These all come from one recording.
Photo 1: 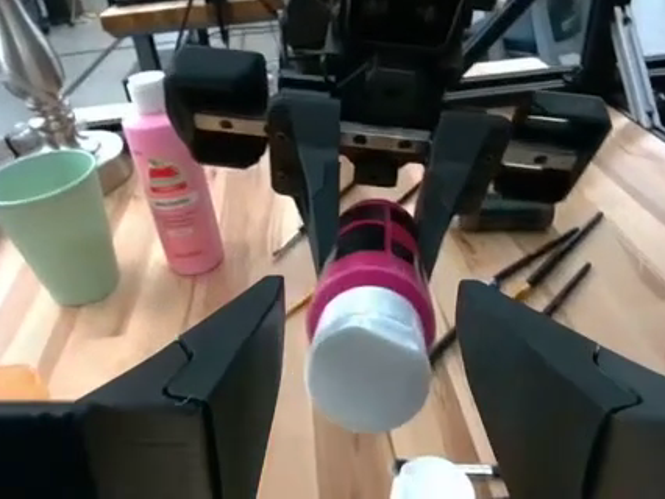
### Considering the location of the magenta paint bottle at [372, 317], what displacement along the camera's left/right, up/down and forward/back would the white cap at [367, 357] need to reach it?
Right 0.001 m; up 0.009 m; back 0.000 m.

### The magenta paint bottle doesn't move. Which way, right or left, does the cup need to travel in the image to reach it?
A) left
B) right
B) right

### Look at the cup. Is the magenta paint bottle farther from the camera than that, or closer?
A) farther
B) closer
B) closer

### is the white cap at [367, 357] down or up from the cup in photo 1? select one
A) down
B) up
A) down

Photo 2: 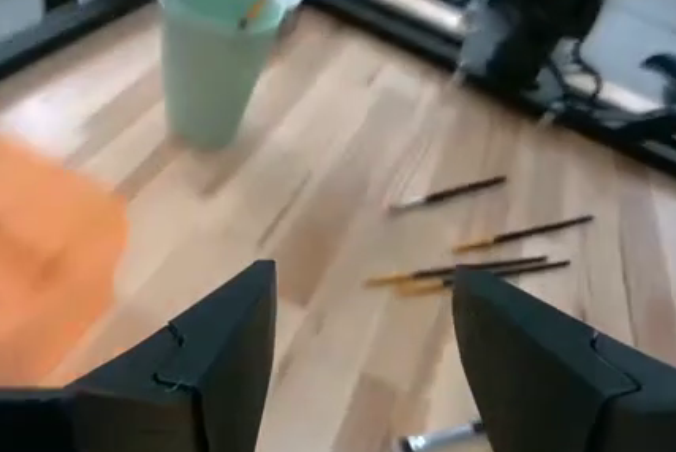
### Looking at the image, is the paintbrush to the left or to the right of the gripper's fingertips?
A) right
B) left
A) right

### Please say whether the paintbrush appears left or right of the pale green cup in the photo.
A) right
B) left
A) right

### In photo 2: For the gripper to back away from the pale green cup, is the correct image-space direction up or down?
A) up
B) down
B) down

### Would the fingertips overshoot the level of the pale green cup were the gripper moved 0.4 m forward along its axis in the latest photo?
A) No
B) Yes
B) Yes

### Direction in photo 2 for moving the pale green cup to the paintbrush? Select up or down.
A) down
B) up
A) down

